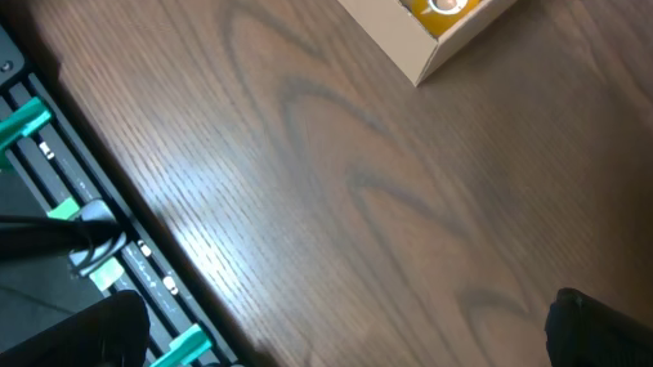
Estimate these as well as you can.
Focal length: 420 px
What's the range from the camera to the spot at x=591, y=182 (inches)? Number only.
13.7
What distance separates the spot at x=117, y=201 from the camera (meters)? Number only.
0.355
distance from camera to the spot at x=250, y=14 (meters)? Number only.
0.372
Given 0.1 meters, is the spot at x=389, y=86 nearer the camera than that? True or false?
false
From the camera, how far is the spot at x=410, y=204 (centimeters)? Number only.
35.7
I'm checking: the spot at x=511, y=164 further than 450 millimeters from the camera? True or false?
false
